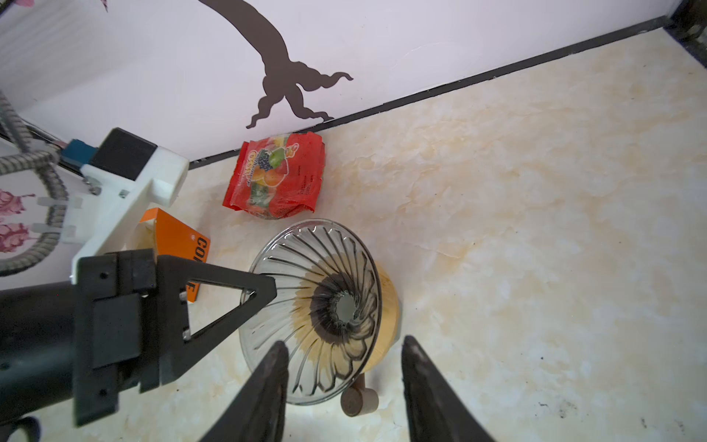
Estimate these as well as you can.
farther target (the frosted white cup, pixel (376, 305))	Not visible.
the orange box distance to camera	16.0 in.
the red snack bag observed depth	16.5 in.
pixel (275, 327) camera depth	7.6 in.
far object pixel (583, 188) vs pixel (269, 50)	Pixel (269, 50).
